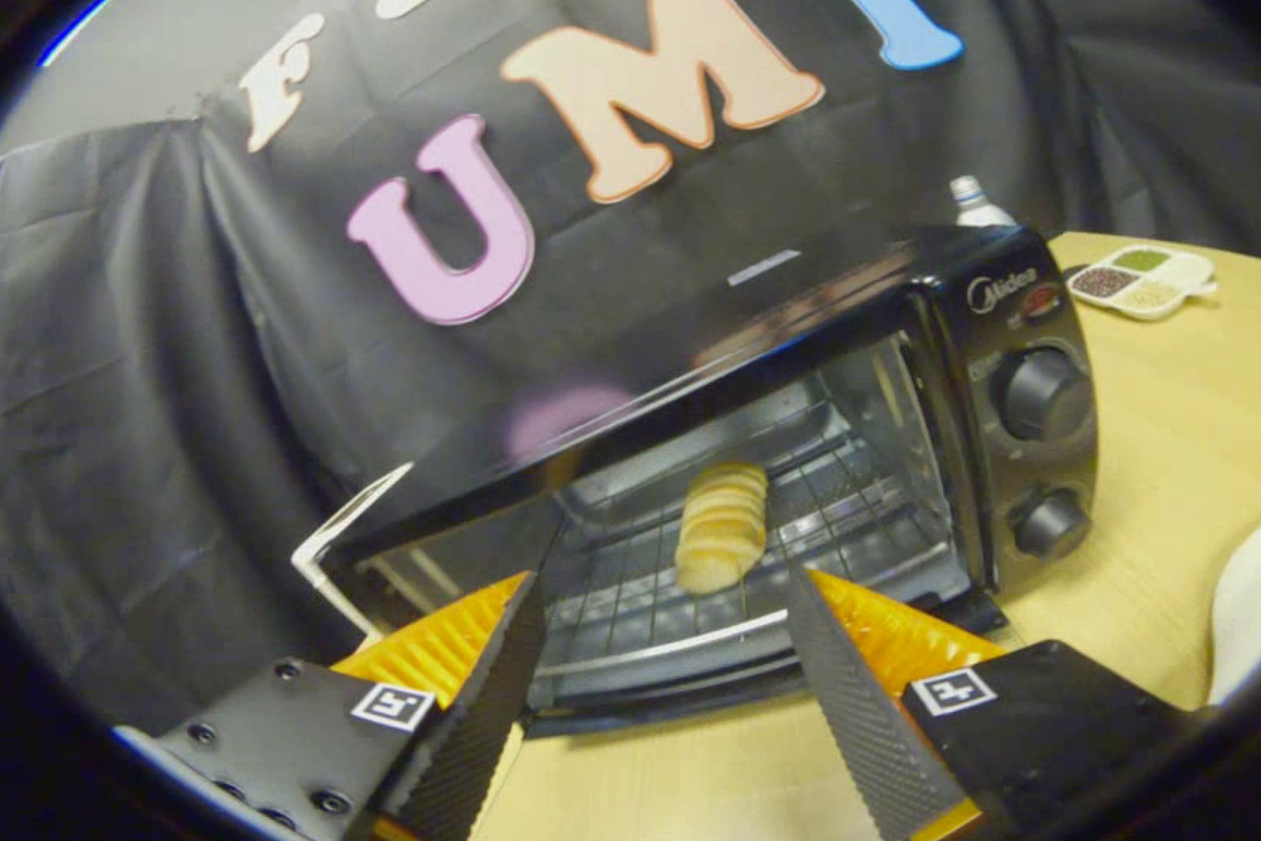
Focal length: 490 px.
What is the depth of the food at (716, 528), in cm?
24.5
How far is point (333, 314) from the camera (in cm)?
70.1
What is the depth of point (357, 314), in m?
0.696
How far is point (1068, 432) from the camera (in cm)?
12.6
